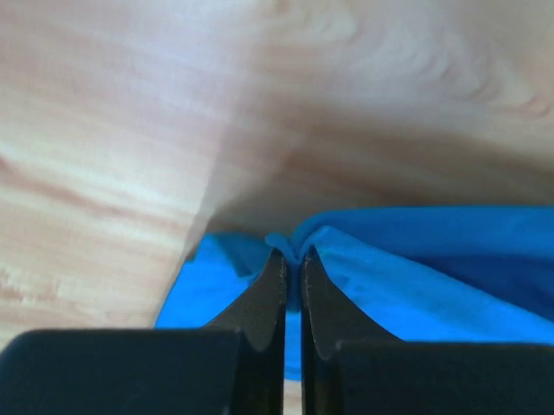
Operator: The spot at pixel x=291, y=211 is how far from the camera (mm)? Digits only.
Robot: 215
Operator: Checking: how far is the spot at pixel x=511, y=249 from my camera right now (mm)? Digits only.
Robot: 204
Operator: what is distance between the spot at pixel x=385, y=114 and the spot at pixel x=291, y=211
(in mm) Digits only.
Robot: 70
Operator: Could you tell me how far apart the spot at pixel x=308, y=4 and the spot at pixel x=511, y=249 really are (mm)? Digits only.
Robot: 158
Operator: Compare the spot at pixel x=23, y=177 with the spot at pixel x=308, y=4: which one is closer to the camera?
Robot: spot at pixel x=308, y=4
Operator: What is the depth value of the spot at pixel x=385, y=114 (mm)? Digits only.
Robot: 184
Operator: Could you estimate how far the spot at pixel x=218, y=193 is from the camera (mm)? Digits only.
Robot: 207
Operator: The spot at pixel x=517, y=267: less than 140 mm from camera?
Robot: no
